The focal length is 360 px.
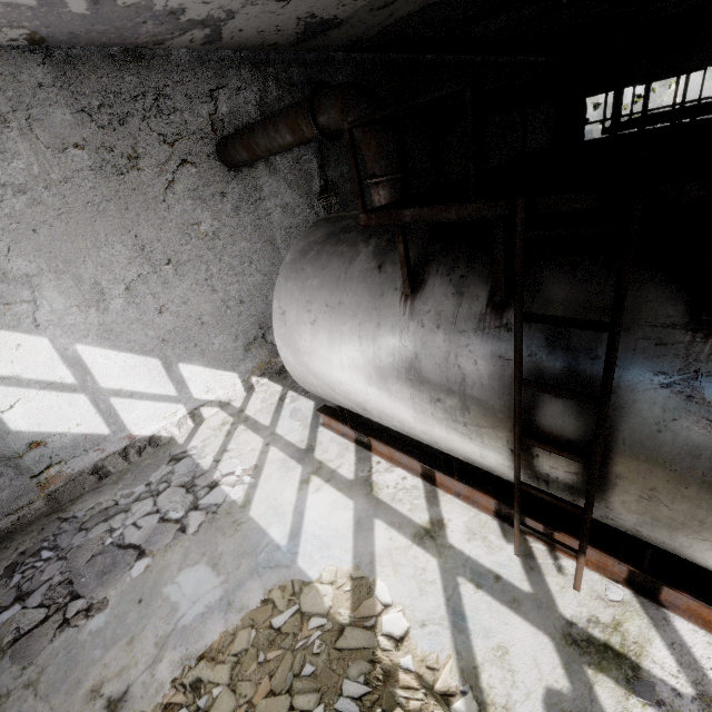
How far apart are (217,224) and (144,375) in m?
3.52

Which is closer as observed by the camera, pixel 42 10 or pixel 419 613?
pixel 419 613

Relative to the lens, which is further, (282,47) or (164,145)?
(282,47)

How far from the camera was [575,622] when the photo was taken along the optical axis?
357 centimetres

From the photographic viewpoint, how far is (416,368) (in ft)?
12.9

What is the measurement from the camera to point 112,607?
4707mm

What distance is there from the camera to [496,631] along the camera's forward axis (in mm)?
3639

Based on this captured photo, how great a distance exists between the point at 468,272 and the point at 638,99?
30.0m

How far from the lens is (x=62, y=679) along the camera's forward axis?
4.08 meters

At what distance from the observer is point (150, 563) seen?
5176 mm

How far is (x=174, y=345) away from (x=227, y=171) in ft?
12.7

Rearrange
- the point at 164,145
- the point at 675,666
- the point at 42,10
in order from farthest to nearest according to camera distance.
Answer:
the point at 164,145 > the point at 42,10 > the point at 675,666

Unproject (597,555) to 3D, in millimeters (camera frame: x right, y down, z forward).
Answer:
(2650, 2187, 3898)

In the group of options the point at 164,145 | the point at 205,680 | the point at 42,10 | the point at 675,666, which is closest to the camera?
the point at 675,666

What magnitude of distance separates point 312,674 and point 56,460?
19.7 ft

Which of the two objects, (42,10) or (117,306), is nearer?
(42,10)

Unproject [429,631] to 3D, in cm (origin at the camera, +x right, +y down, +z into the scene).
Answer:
(78, 290, 376)

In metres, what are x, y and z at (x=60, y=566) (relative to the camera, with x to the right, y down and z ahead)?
(-4.51, 3.22, 5.43)

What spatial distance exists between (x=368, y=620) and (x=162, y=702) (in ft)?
7.37

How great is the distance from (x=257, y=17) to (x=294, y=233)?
13.0 feet

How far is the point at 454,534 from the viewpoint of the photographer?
4.62 meters

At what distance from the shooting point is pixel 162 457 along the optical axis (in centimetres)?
732

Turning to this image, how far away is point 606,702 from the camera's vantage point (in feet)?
10.00
